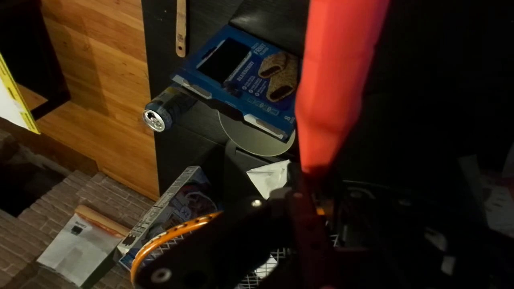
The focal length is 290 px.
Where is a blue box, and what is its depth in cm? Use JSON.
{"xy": [239, 74], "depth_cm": 49.4}
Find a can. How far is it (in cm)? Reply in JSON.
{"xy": [163, 111], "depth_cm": 62.8}
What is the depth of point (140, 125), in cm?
241.7
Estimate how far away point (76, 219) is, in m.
3.167
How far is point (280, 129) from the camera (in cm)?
45.0
